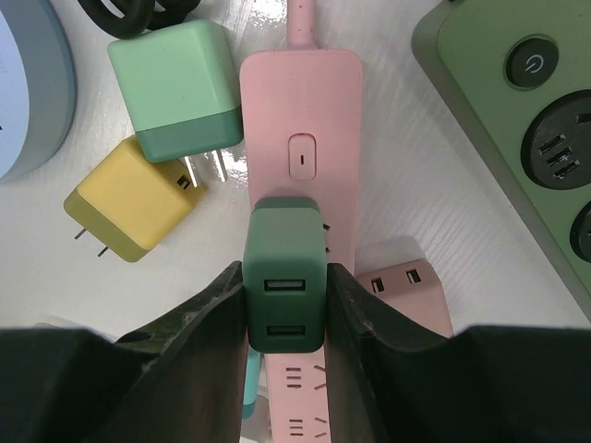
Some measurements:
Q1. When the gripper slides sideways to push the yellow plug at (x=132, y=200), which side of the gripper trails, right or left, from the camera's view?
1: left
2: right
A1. 2: right

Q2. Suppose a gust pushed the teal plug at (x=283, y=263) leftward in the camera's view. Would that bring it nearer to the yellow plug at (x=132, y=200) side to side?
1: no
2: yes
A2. 2: yes

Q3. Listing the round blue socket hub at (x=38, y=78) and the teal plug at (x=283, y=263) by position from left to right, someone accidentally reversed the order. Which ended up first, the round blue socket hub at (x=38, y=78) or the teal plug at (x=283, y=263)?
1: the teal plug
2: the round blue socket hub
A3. 1: the teal plug

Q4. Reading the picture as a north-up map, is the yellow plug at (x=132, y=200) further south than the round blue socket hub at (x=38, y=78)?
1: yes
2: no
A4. 1: yes

